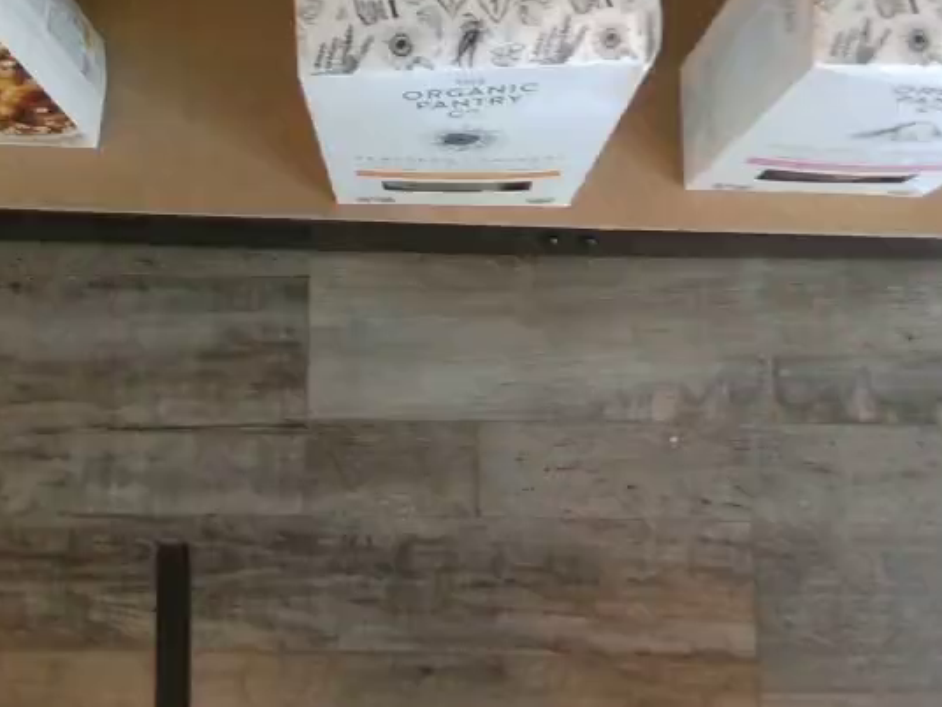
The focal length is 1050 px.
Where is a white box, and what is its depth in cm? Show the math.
Pixel: (478, 36)
Edges: (300, 53), (657, 51)
Apparent span = √((657 − 300)² + (53 − 51)²) = 357 px
Physical span ≈ 12.1 cm
Depth = focal length × physical span ÷ apparent span = 1050 × 12.1 ÷ 357 = 35.6 cm
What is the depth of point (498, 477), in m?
0.590
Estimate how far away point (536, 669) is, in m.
0.575
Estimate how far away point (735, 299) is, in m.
0.606
